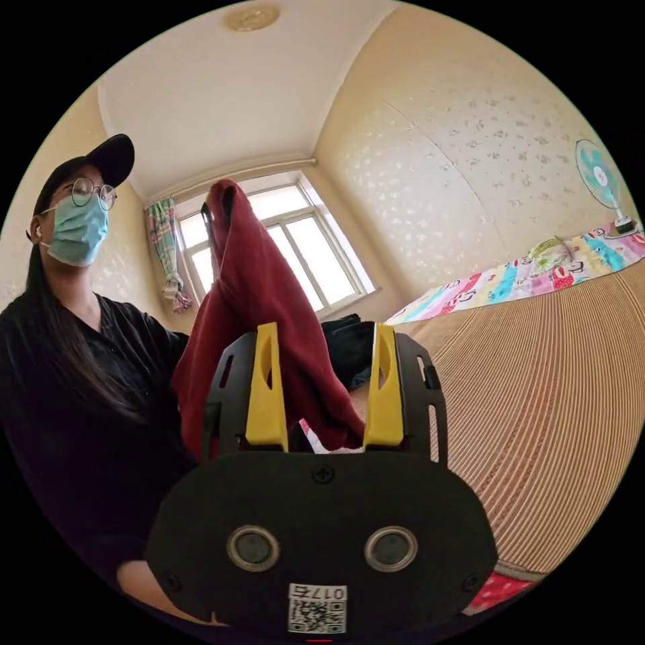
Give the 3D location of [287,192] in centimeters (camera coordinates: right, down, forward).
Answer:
(-51.4, -198.0, 234.3)

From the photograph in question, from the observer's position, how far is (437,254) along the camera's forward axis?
1503 mm

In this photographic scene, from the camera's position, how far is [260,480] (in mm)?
42

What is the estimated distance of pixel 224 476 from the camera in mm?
41

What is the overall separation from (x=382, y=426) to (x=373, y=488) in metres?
0.03

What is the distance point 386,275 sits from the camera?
2.18 metres

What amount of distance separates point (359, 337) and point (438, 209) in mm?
1408

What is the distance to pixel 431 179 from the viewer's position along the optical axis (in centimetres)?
112.8

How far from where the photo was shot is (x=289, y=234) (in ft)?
7.29

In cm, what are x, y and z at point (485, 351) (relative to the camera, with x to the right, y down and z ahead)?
(50.3, 7.7, 44.6)

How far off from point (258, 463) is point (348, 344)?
2.584ft

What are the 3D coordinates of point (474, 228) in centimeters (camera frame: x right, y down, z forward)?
(120.3, -77.4, 106.2)

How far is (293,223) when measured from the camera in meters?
2.26

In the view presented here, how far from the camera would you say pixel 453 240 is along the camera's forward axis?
129.1 cm

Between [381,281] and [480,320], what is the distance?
5.300 feet

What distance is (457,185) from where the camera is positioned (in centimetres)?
97.5

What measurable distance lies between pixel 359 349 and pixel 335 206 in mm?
2178
